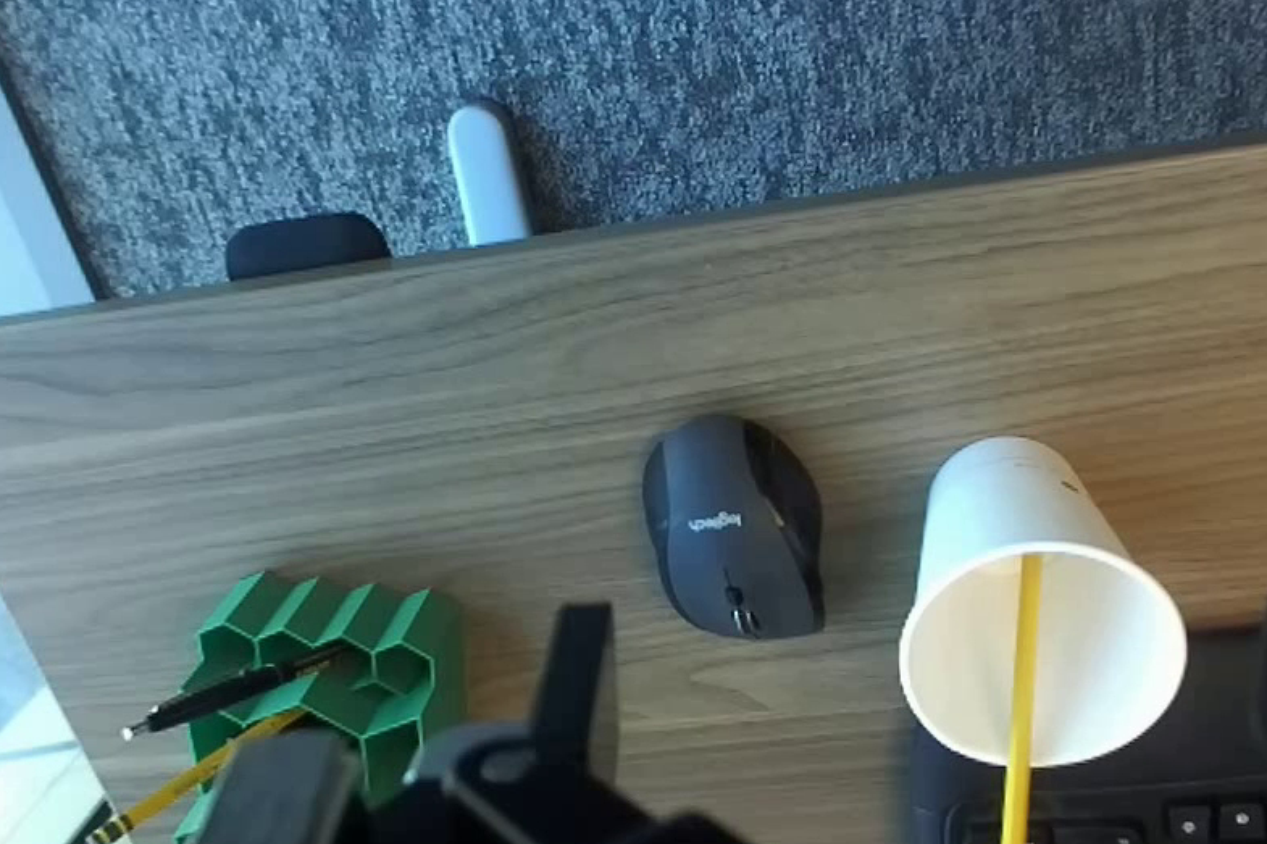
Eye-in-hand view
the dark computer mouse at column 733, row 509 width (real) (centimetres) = 6.8
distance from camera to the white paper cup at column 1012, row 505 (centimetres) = 40.5
